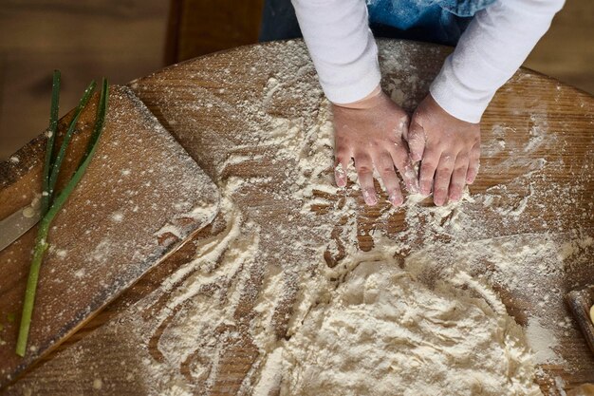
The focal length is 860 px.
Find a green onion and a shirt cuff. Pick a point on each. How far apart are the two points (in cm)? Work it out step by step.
Green onion: pixel (54, 212), depth ≈ 93.2 cm
Shirt cuff: pixel (458, 96), depth ≈ 98.7 cm
Offset across the image ≈ 46.7 cm
Depth offset = 98.7 - 93.2 = 5.5 cm
Total distance = √(offset across the image² + depth offset²) = √(46.7² + 5.5²) = 47.0 cm
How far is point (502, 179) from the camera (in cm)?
101.3
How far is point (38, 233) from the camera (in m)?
0.930
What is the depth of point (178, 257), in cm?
95.9
